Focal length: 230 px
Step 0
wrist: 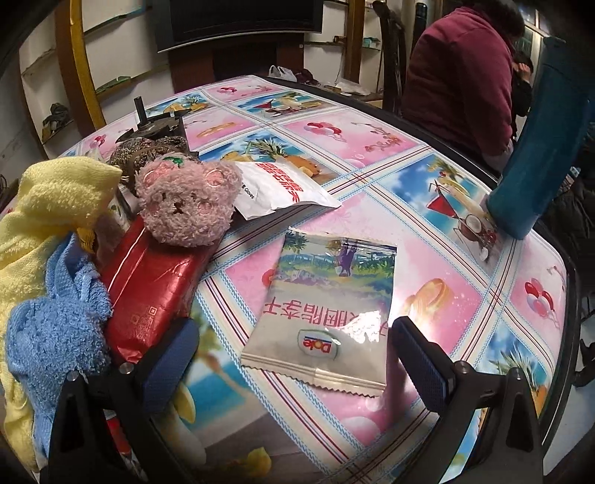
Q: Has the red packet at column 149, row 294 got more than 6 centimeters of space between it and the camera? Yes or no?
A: yes
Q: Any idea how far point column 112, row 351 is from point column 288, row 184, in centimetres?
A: roughly 14.7 centimeters
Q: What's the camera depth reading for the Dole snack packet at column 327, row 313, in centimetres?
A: roughly 11.4 centimeters
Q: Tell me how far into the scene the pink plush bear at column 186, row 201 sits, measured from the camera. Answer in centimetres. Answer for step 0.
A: roughly 9.8 centimeters
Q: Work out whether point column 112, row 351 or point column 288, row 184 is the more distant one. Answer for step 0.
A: point column 288, row 184
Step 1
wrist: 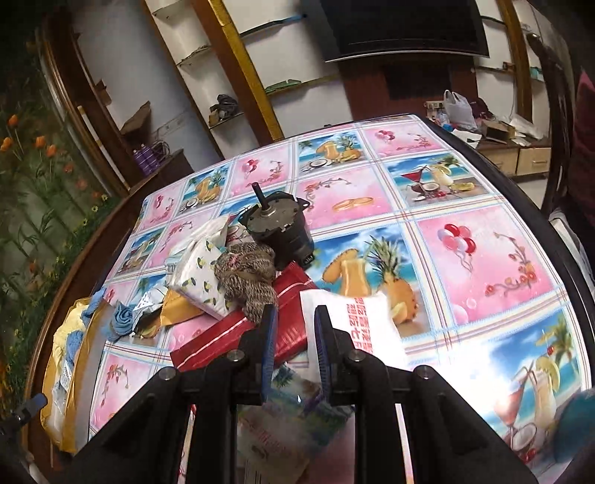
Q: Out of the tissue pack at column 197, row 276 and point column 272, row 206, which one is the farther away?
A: point column 272, row 206
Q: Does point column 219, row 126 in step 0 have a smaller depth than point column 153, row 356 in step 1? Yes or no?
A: no
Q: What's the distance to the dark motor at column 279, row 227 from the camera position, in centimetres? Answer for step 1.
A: roughly 20.6 centimeters
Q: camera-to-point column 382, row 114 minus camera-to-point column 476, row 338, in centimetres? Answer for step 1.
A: roughly 112.7 centimeters
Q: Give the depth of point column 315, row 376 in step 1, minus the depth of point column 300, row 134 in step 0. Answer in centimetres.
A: -8.6 centimeters
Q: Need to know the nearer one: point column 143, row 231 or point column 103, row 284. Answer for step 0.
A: point column 103, row 284
